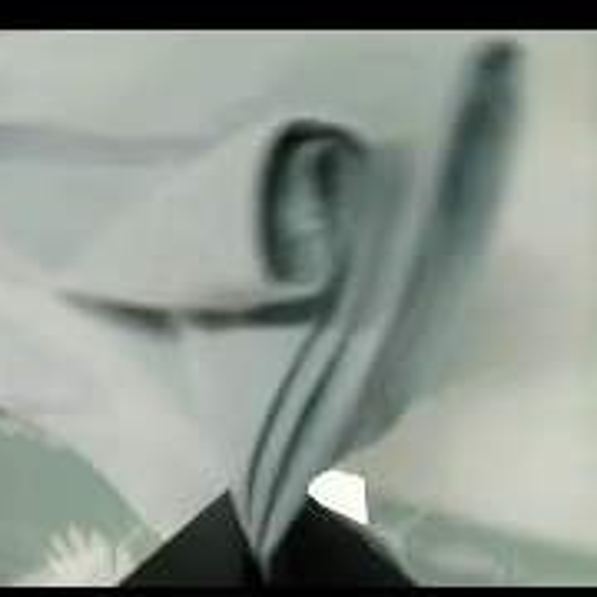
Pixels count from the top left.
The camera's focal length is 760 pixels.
> how far is it the spot at x=592, y=383 to the spot at x=552, y=200
Report lengths in cm. Round it.
5
> What's the camera's distance to the spot at x=588, y=217, in cm? Round it.
19
> which one is more distant the spot at x=316, y=519 or the spot at x=562, y=144
spot at x=562, y=144
> how far away is the spot at x=316, y=519 from the spot at x=588, y=217
Report lengths in cm. Round it.
10
> Along the viewing direction, how far away is the spot at x=582, y=373, in cm? Round it.
21
